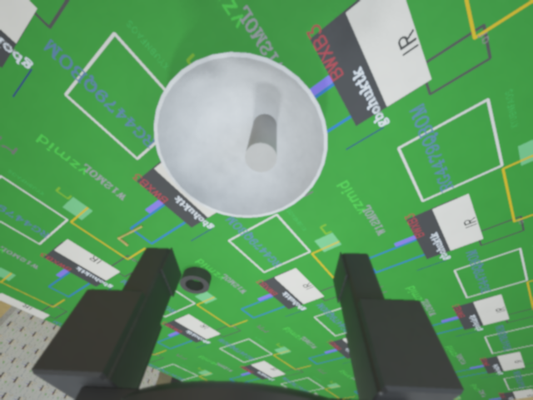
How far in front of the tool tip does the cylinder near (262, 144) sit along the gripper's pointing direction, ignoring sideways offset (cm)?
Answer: 10.0 cm
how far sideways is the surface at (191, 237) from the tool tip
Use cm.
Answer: 12.0 cm to the left
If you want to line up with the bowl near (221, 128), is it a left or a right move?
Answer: left
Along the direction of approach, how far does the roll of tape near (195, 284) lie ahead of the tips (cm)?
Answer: 16.9 cm
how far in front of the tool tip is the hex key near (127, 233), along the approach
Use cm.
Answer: 17.6 cm
